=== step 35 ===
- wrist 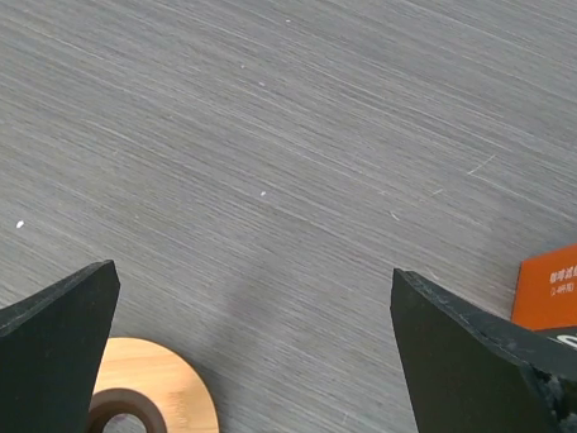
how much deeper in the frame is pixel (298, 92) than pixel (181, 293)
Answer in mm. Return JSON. {"answer_mm": 55}
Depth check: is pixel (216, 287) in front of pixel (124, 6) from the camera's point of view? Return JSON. {"answer": true}
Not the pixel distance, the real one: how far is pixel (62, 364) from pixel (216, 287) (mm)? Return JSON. {"answer_mm": 228}
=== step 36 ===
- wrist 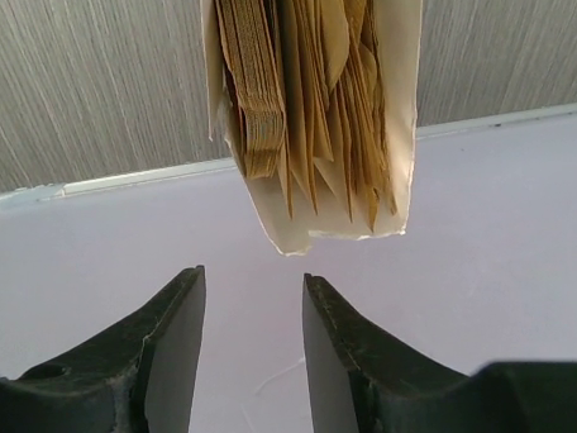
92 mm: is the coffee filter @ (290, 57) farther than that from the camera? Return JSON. {"answer": true}
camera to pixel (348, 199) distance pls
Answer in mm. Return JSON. {"answer_mm": 189}
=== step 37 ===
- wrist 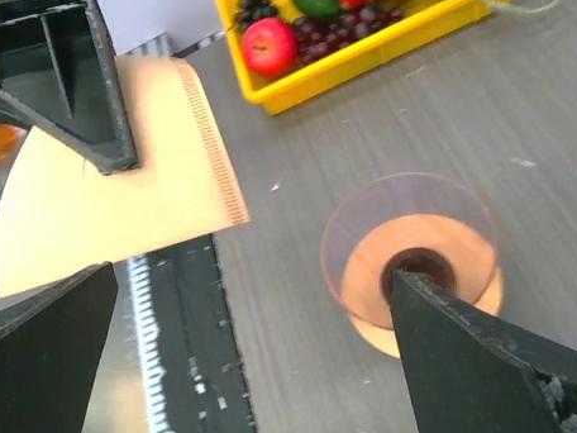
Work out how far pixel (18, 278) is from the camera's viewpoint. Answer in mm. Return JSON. {"answer_mm": 208}
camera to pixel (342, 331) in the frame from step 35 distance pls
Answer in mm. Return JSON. {"answer_mm": 334}
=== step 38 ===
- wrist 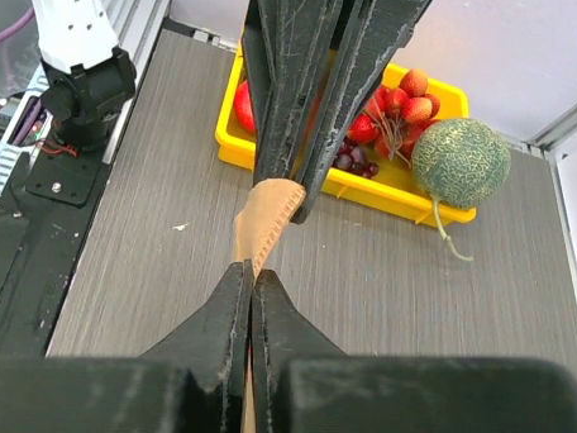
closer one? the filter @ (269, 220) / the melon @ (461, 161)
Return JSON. {"answer": "filter"}
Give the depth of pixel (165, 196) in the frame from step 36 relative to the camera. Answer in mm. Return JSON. {"answer_mm": 375}
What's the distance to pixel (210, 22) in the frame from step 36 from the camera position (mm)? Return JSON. {"answer_mm": 134}
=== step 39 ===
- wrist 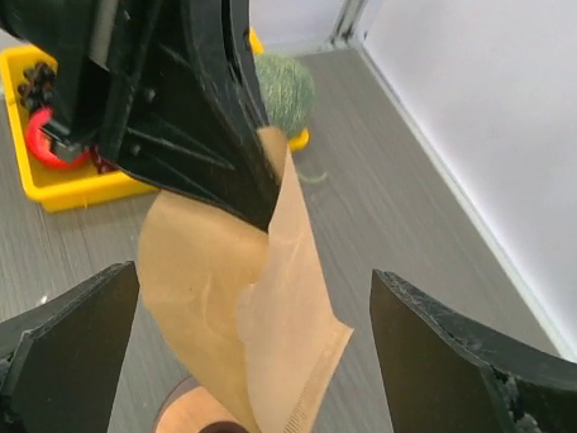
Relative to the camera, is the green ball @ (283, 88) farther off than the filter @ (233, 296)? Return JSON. {"answer": true}
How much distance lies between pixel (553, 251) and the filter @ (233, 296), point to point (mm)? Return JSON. {"answer_mm": 615}
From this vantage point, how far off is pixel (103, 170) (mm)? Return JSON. {"answer_mm": 614}
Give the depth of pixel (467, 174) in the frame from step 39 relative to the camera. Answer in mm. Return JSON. {"answer_mm": 794}
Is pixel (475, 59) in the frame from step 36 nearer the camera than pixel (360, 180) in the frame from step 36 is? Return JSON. {"answer": false}
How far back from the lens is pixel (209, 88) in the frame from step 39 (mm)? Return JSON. {"answer_mm": 177}
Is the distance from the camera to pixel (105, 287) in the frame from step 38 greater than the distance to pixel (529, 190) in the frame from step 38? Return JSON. {"answer": false}
